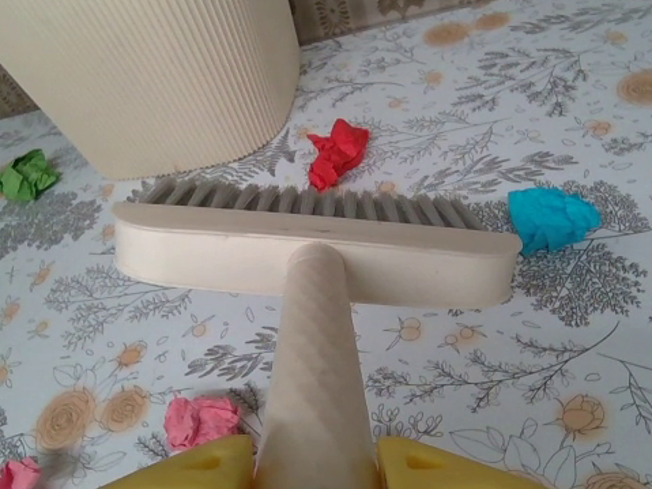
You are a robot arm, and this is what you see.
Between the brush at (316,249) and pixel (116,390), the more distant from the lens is pixel (116,390).
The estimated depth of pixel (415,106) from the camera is 17.0 inches.
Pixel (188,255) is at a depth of 7.3 inches.
